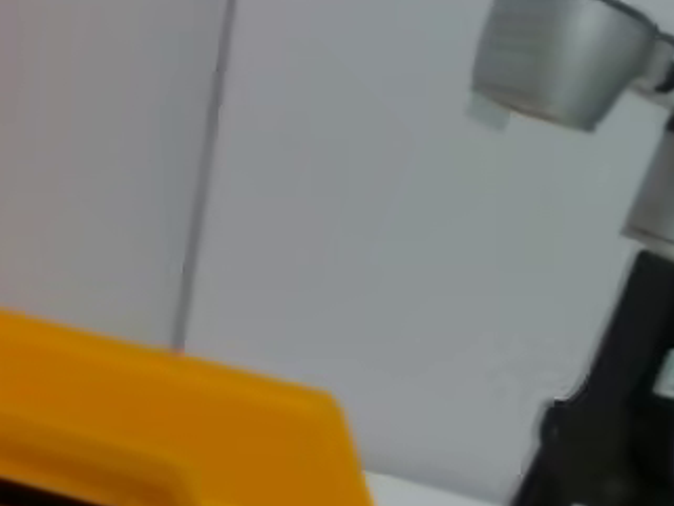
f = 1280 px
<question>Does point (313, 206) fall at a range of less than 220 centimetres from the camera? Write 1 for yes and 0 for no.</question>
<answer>1</answer>
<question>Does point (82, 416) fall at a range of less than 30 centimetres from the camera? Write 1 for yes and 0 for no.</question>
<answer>0</answer>
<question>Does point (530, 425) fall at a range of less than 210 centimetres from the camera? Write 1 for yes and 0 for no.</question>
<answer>1</answer>
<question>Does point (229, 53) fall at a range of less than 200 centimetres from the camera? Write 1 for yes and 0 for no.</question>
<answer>1</answer>
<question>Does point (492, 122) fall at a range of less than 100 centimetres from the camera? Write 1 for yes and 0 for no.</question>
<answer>1</answer>
